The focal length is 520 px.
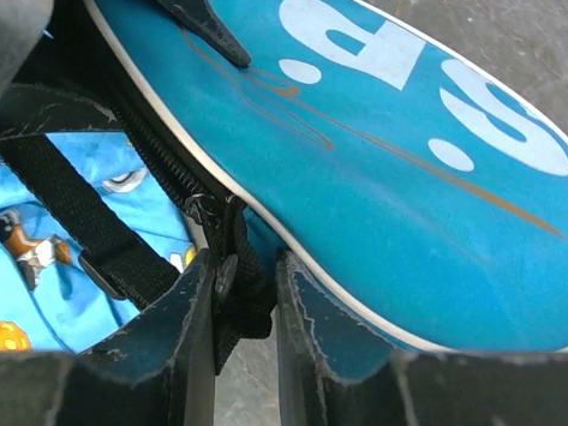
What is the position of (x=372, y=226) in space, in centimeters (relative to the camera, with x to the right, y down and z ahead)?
(2.6, 0.4, 15.4)

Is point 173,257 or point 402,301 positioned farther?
point 173,257

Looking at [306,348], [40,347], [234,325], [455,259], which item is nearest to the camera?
[306,348]

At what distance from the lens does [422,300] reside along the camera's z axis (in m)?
0.150

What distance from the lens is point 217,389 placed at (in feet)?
1.138

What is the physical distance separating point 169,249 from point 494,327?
222mm

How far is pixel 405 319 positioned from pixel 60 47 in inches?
5.02

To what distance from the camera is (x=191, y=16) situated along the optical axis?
15.9cm

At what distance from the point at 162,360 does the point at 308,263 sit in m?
0.073

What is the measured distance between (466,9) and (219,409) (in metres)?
0.308

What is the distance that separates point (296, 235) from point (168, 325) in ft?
0.197

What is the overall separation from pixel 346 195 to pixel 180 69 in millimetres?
62

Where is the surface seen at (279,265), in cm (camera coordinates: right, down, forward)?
(-0.1, 1.3, 12.7)

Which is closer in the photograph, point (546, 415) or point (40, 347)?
point (546, 415)

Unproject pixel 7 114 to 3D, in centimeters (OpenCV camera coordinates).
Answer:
(-7.1, -2.5, 12.9)

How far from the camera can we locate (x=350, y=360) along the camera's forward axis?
7.4 cm

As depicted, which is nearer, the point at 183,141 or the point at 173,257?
the point at 183,141

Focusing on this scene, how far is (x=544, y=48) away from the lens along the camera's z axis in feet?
1.107

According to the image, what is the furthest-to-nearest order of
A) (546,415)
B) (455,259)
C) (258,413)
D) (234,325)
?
(258,413), (455,259), (234,325), (546,415)

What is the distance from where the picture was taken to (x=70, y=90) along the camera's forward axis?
0.143m

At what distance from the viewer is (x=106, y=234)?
0.522ft

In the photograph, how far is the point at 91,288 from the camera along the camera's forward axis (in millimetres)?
317

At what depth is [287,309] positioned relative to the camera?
98 mm
